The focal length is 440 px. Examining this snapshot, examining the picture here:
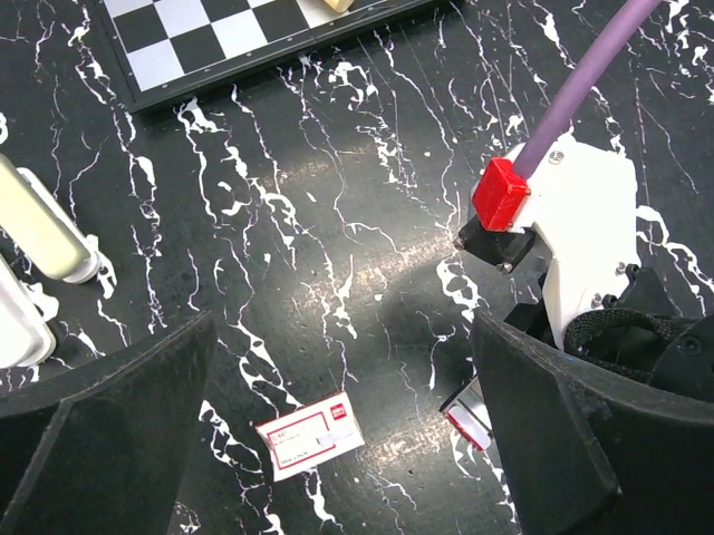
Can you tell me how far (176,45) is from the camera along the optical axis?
347mm

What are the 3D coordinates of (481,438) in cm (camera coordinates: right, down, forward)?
(9.6, 12.1, 31.3)

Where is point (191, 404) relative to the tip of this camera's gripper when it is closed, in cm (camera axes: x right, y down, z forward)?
(-4.5, 2.1, -2.1)

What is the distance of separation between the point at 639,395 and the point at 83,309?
0.352 m

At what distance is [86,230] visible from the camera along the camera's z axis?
1.105 ft

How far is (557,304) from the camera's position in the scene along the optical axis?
0.167 meters

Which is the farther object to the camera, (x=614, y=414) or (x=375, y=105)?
(x=375, y=105)

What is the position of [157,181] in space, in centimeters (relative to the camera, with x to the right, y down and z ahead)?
(-15.2, -7.2, 34.6)

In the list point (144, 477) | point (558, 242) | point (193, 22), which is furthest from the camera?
point (193, 22)

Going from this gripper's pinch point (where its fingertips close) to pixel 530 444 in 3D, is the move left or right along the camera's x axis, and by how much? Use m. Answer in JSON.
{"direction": "right", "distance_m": 0.045}

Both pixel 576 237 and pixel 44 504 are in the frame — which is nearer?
pixel 44 504

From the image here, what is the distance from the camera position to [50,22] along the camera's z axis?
368 mm

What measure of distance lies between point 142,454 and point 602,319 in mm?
163

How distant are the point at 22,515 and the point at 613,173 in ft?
0.617

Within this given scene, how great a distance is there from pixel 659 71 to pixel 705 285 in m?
0.193

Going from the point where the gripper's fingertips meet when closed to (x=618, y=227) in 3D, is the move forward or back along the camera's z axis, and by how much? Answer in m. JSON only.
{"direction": "forward", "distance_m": 0.019}

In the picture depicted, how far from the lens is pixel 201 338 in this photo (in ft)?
0.448

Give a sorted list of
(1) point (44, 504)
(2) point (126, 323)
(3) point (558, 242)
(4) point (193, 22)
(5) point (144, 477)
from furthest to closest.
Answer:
(4) point (193, 22), (2) point (126, 323), (3) point (558, 242), (5) point (144, 477), (1) point (44, 504)

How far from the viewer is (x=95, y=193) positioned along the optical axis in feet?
1.123

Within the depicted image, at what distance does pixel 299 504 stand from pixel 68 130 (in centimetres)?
34.2

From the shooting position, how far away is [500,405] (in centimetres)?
12.3

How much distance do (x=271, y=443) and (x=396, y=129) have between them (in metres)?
0.262

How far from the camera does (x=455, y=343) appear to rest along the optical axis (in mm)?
332

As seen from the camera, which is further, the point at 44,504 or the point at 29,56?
the point at 29,56

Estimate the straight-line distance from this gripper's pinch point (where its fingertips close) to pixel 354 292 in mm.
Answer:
187

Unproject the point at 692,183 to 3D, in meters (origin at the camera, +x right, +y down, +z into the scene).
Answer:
(0.291, -0.074, 0.366)

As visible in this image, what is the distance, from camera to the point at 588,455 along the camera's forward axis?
79mm
